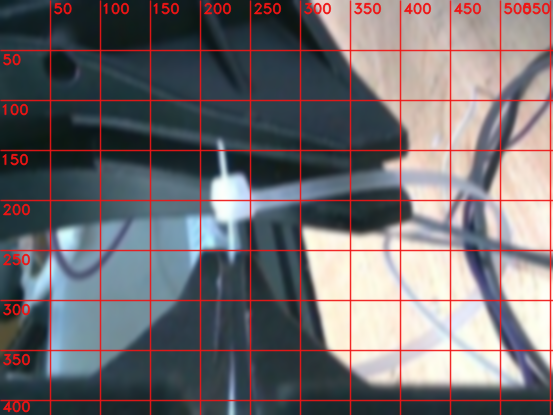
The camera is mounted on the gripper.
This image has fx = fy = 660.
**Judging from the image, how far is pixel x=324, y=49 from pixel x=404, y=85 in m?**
0.238 metres.

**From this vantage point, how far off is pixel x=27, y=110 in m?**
0.158 metres.

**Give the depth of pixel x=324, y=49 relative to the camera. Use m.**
0.148 metres.

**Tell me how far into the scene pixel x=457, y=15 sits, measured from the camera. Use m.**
0.350 metres.

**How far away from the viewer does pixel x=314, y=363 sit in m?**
0.084 metres.

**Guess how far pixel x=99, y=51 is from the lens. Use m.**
0.164 metres.

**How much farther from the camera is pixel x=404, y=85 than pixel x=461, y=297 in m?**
0.071 metres.

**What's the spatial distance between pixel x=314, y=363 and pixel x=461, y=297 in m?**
0.236 metres.

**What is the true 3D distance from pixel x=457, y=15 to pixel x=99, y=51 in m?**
0.242 metres.

